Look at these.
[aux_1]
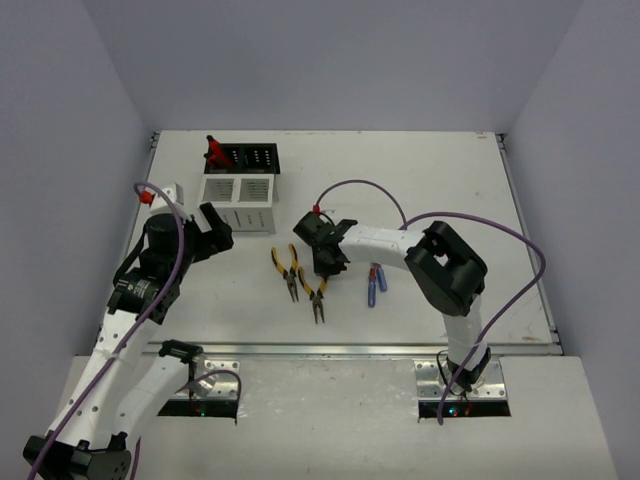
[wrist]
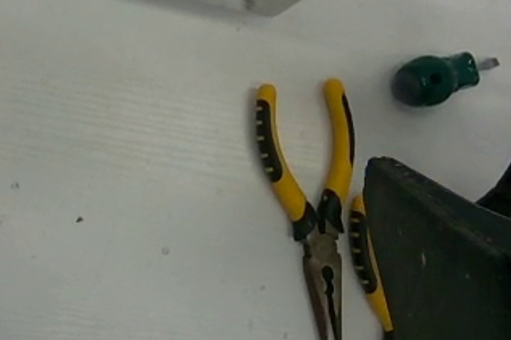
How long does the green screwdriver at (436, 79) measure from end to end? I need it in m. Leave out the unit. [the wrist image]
0.061
